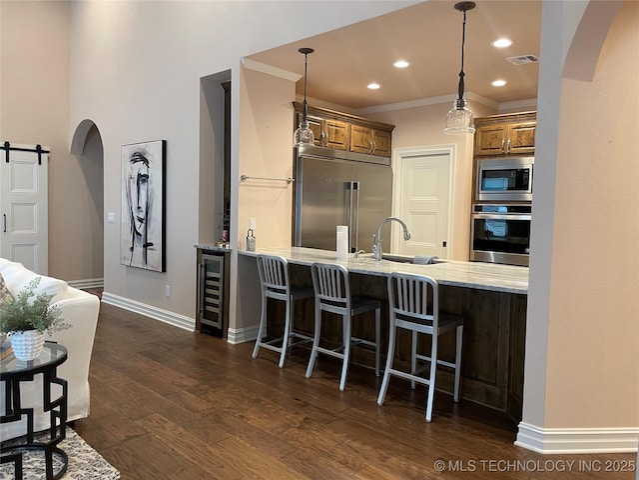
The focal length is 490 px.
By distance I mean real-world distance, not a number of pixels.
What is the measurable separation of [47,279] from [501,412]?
2.92 meters

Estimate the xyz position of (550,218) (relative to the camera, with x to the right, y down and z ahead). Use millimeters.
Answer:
(1224, -114, 2619)

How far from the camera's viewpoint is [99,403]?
3234 millimetres

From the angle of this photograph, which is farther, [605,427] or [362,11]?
[362,11]

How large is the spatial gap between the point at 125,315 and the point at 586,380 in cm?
480

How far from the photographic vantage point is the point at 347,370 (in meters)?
3.90

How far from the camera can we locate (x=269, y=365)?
4066 millimetres

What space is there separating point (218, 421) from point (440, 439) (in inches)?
51.9

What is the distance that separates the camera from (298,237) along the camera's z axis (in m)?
5.31

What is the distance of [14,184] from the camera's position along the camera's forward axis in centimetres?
662

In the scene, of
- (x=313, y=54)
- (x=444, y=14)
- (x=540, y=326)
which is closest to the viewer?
(x=540, y=326)

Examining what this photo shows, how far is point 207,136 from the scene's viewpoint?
498 cm

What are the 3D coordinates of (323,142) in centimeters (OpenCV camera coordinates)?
(5, -111, 564)

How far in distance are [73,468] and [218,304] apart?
253 centimetres

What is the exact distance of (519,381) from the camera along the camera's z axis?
10.0ft

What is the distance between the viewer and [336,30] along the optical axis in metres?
3.74

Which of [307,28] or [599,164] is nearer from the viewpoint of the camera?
[599,164]

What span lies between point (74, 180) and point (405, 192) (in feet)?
15.7

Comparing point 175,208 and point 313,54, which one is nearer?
point 313,54

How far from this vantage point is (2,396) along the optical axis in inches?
95.4

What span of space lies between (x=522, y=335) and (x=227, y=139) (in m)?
3.57

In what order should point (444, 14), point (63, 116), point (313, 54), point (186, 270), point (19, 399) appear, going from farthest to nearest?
point (63, 116), point (186, 270), point (313, 54), point (444, 14), point (19, 399)

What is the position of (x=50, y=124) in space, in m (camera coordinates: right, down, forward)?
(-3.75, -1.61, 6.89)
